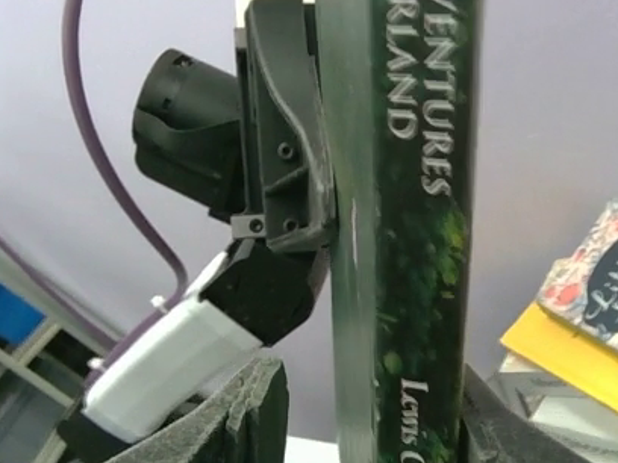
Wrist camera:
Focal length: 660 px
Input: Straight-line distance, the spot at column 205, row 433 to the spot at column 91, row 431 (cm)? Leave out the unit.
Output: 45.6
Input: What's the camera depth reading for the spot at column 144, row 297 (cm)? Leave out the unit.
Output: 75.9
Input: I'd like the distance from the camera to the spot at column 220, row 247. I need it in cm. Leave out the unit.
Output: 73.7
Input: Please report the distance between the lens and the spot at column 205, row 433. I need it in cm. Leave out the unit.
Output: 9.6
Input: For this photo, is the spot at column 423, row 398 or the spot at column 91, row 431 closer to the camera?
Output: spot at column 423, row 398
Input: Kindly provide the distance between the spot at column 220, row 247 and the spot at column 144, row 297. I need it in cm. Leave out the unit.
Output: 10.7
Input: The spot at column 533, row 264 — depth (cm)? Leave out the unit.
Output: 74.8
